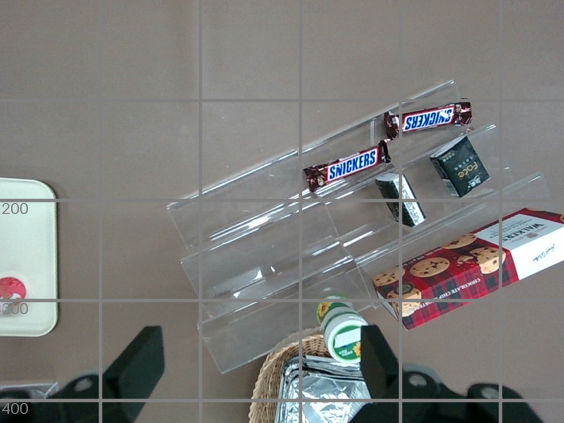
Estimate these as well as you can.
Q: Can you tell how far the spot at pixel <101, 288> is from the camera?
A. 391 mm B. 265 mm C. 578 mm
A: C.
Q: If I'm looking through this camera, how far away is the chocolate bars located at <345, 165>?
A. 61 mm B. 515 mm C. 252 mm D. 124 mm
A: B.
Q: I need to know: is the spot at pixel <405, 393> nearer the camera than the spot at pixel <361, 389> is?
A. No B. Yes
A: B.
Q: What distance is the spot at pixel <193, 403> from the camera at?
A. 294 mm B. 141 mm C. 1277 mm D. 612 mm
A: D.
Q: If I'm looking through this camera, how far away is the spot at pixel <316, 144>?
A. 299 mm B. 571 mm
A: B.
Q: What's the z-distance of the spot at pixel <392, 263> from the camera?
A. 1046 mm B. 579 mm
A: B.
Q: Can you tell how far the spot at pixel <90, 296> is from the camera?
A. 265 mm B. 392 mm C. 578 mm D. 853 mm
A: C.
